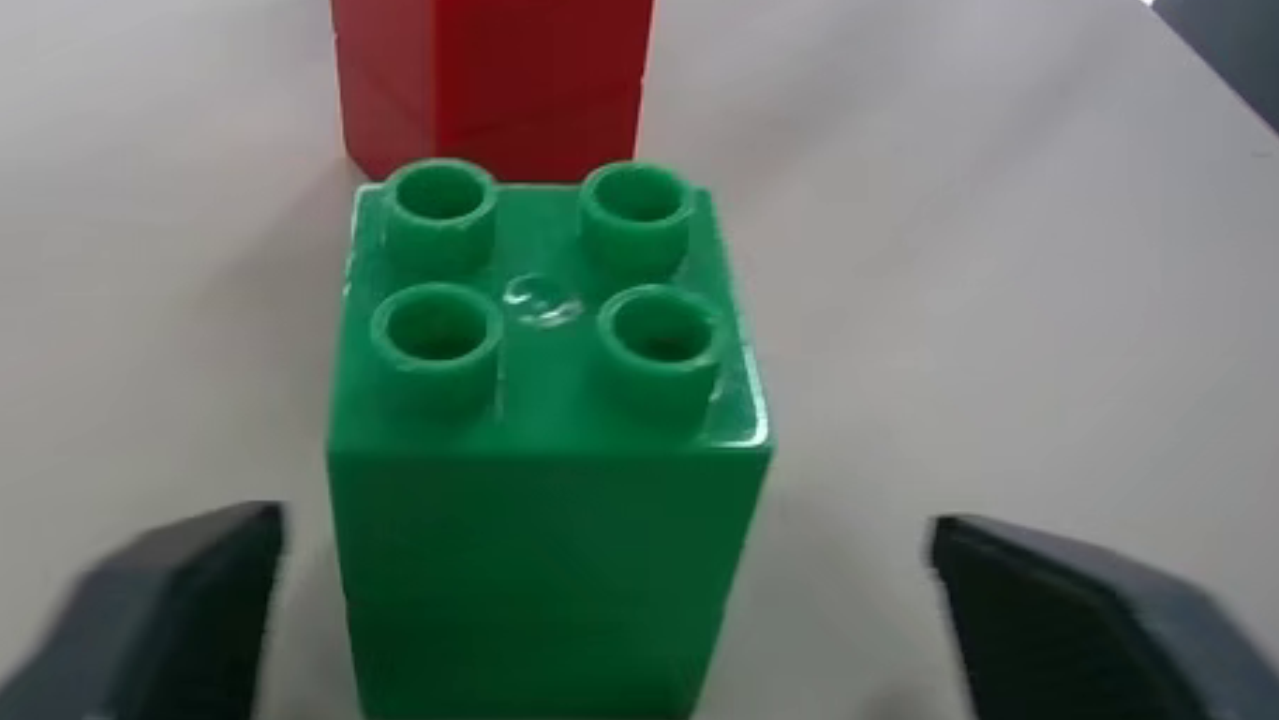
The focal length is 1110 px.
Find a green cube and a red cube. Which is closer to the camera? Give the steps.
Green cube: at (549, 471), depth ≈ 8.4 cm
Red cube: at (493, 18), depth ≈ 13.7 cm
Comparison: 8.4 < 13.7
Closer: green cube
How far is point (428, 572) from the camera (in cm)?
9.0
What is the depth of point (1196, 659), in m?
0.069
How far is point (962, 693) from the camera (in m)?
0.105
